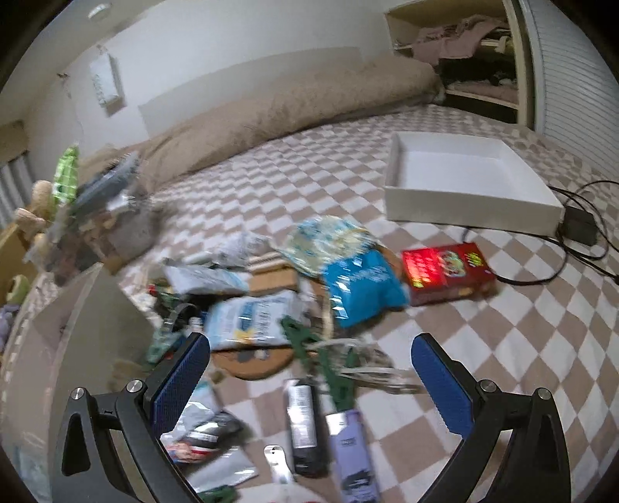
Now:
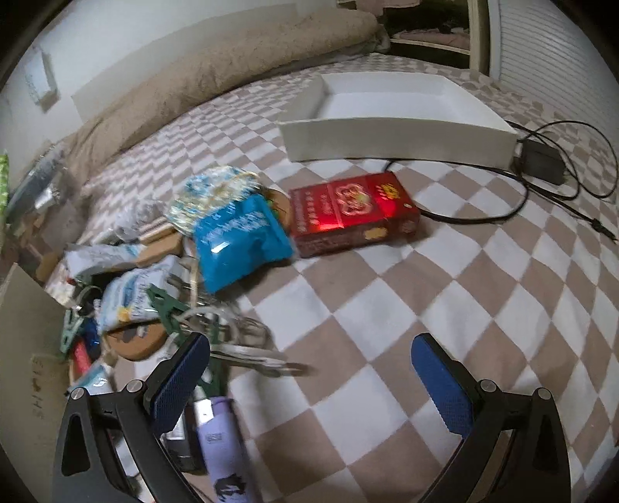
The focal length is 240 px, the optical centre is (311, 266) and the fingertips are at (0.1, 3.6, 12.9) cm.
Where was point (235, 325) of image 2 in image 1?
[364, 355]
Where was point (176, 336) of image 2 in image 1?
[304, 361]
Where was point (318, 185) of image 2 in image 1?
[424, 249]
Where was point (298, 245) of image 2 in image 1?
[412, 296]
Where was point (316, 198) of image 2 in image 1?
[424, 260]
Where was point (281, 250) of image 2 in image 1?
[399, 299]
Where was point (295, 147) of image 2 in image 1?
[395, 210]
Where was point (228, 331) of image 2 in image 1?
[358, 359]
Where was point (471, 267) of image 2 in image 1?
[525, 318]
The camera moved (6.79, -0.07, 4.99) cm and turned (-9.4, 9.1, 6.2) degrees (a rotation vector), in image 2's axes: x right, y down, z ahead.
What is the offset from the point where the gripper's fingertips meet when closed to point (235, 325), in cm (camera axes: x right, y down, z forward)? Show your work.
Match in image 1: (364, 355)
Lens distortion: too large to triangulate
Estimated depth ≈ 14.3 cm
Right of the camera ≈ -4.9 cm
Down from the camera ≈ 3.8 cm
From the fingertips = (right, down, depth) - fingertips = (-4.9, 3.8, 14.3) - (0.1, 3.6, 12.9) = (-5.0, 0.2, 1.4) cm
If I closed now, would that point be between the fingertips? maybe
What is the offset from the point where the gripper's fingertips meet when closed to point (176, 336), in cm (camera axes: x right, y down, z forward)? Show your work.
Match in image 1: (304, 361)
Lens distortion: too large to triangulate
Estimated depth ≈ 14.1 cm
Right of the camera ≈ -9.3 cm
Down from the camera ≈ 4.8 cm
From the fingertips = (right, down, depth) - fingertips = (-9.3, 4.8, 14.1) - (0.1, 3.6, 12.9) = (-9.4, 1.2, 1.2) cm
If I closed now, would that point be between the fingertips? no
